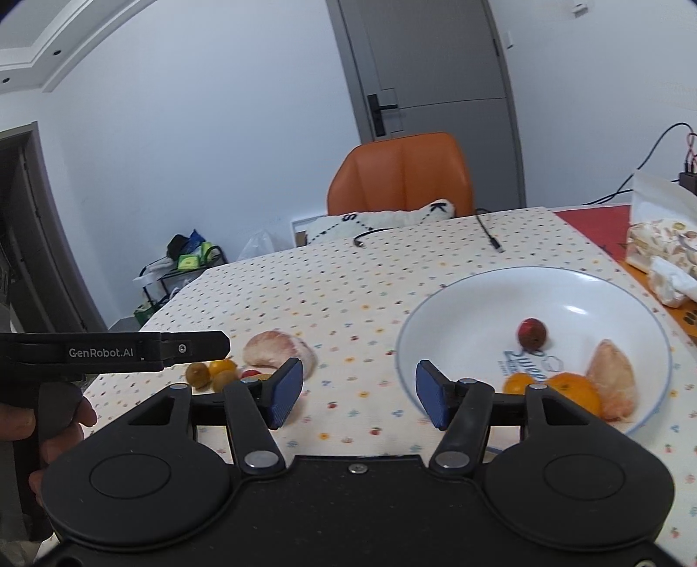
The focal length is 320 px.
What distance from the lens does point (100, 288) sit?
7.069ft

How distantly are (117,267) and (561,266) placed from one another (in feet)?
9.017

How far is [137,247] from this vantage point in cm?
196.7

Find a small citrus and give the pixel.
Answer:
(517, 384)

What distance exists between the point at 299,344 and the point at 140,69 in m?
2.287

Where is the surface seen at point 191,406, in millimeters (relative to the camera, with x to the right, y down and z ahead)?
(-45, 32, 74)

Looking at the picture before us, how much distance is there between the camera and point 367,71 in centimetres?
142.1

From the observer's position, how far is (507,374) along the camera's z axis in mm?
216

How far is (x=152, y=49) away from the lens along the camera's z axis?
4.377 ft

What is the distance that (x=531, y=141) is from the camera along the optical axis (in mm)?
1362

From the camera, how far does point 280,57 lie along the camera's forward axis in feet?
4.620

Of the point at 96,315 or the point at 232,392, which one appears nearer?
the point at 232,392

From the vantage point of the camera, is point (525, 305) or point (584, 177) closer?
point (525, 305)

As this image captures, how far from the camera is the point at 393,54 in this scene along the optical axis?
4.496 feet

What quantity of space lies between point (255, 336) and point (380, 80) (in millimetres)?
1601

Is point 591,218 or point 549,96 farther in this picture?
point 549,96

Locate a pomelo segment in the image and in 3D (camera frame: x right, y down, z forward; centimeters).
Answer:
(612, 377), at (15.0, 5.3, 14.3)

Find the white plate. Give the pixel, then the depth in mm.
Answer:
(444, 314), 267 mm

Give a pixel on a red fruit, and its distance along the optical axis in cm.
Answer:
(532,333), 22.0 cm

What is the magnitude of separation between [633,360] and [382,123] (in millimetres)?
1656

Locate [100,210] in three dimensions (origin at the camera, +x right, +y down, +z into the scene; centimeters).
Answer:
(-196.3, -58.7, 184.4)
